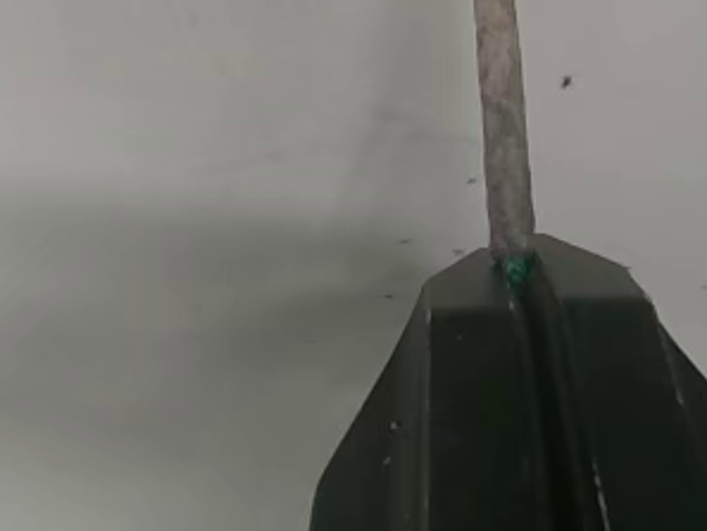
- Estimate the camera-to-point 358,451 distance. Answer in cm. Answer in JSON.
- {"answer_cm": 7.3}
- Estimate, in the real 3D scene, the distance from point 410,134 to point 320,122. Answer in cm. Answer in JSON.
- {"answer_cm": 1.3}
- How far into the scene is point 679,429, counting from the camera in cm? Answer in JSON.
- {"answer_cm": 6.4}
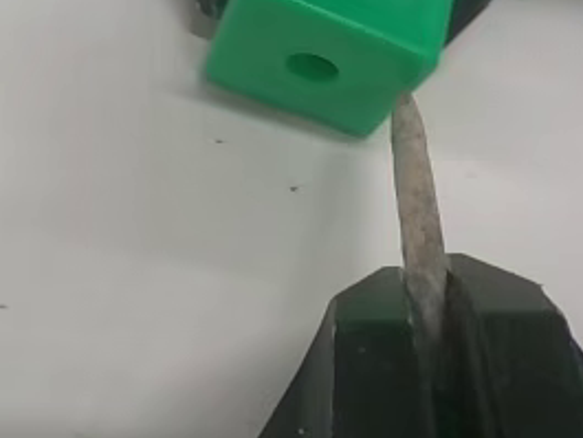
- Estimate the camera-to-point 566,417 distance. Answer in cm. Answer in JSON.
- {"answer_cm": 6.6}
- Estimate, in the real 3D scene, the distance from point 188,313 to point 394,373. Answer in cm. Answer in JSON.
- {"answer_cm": 5.6}
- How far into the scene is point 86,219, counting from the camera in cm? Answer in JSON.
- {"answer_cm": 12.2}
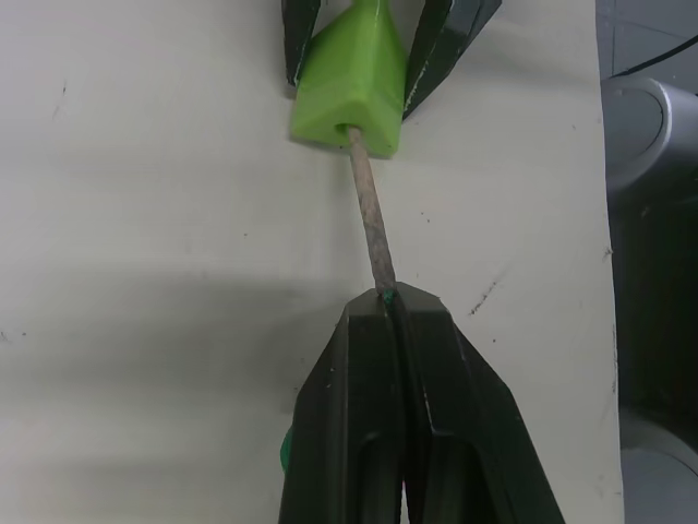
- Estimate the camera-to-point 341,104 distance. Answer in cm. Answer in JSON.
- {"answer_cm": 10.8}
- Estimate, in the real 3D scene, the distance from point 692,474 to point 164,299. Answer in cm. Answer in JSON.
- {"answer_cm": 31.9}
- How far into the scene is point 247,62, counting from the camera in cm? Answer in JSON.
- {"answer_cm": 12.7}
